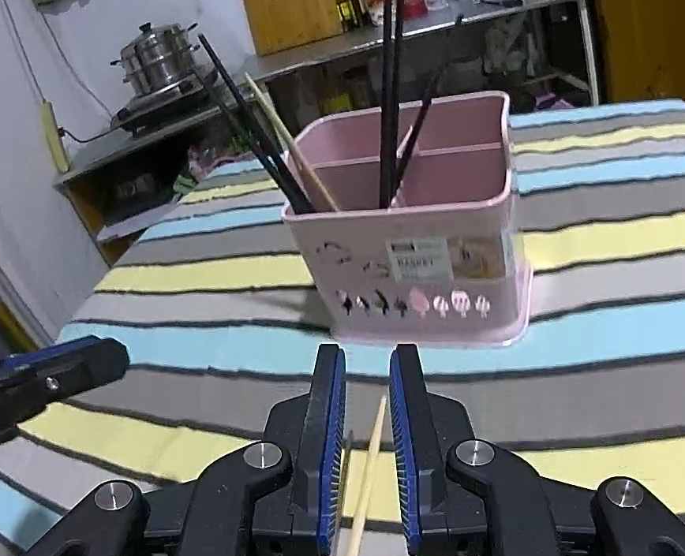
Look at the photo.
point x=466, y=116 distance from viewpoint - 31 centimetres
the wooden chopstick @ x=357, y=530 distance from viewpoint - 24 centimetres
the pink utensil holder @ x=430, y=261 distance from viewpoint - 29 centimetres
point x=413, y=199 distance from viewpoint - 31 centimetres
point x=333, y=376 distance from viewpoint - 11 centimetres
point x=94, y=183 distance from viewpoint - 150 centimetres
